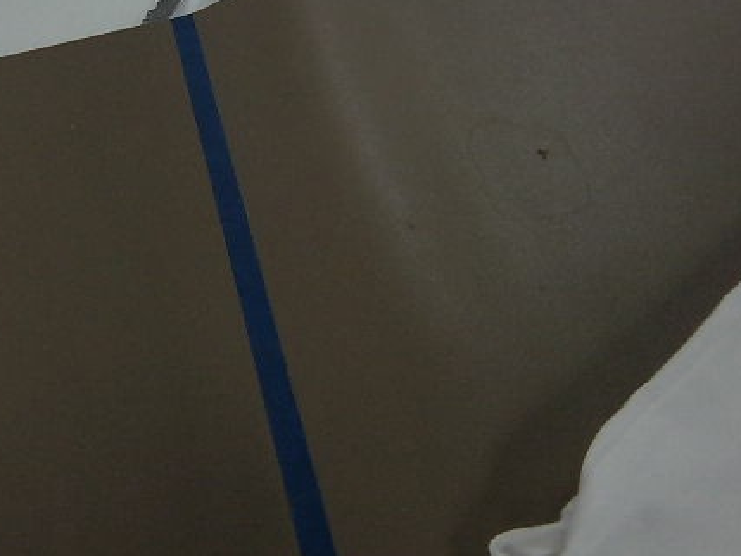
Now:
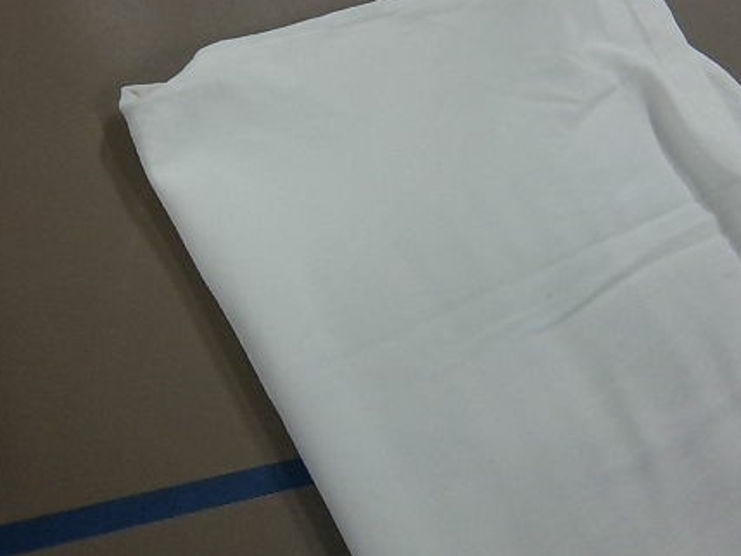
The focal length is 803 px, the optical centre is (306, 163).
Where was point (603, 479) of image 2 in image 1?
out of view
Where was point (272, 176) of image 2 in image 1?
out of view
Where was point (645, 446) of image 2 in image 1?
out of view
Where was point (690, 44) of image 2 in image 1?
out of view
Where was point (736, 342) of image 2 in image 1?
out of view
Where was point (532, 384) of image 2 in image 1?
out of view
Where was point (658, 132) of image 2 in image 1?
out of view
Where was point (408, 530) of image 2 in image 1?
out of view
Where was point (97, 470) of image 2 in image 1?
out of view
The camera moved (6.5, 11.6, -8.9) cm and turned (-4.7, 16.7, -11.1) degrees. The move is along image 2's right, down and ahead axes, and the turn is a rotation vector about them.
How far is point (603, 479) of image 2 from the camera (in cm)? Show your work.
Same point in image 1: out of view, so can't triangulate
Depth by eye ~ 32.2 cm
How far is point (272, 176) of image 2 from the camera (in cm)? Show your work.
Same point in image 1: out of view, so can't triangulate
Depth by eye ~ 34.7 cm
